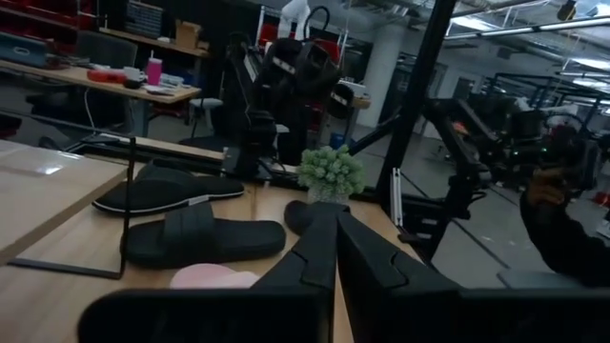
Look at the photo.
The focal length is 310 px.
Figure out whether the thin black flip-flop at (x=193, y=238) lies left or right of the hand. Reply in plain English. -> The side of the gripper that the thin black flip-flop at (x=193, y=238) is on is the left.
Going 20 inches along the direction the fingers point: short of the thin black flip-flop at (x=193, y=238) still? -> no
